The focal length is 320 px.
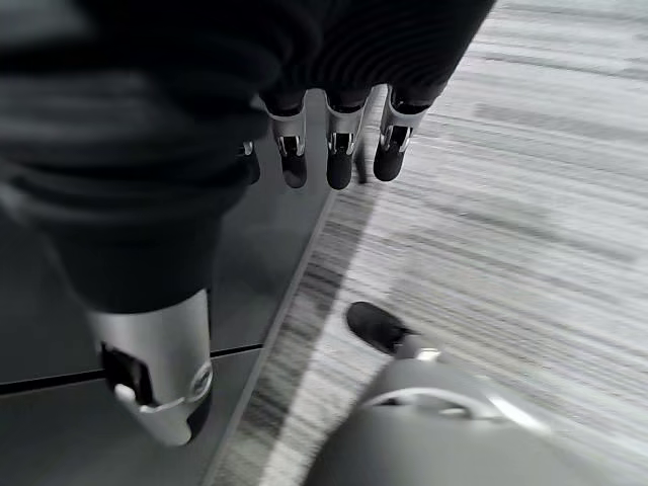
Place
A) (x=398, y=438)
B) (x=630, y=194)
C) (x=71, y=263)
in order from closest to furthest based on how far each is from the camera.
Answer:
(x=71, y=263), (x=398, y=438), (x=630, y=194)

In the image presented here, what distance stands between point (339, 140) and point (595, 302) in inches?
21.96

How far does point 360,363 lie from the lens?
0.578 m

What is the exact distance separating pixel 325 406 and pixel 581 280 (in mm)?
471

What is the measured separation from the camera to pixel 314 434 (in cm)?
57.5

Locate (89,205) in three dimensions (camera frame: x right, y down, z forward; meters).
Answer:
(-0.039, -0.010, 0.057)

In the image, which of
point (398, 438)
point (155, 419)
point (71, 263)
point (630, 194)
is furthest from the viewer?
point (630, 194)

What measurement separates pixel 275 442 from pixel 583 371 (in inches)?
20.34

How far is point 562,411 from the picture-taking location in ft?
1.564

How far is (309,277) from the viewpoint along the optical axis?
642 millimetres

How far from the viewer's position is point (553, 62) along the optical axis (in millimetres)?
599

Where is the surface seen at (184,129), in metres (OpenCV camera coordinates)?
(-0.022, -0.023, 0.058)

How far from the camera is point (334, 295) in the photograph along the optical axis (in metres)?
0.618

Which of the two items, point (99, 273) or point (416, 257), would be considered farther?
point (416, 257)

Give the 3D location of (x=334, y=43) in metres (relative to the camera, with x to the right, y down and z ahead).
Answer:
(0.006, -0.050, 0.074)

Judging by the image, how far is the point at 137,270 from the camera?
0.219 ft

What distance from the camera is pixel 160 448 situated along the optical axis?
0.915 feet

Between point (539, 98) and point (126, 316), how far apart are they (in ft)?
2.514

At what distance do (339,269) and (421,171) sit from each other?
0.823ft

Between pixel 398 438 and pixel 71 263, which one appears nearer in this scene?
pixel 71 263

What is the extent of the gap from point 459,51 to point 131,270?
100 millimetres

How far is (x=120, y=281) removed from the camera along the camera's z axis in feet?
0.219

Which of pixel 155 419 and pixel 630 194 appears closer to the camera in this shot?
pixel 155 419
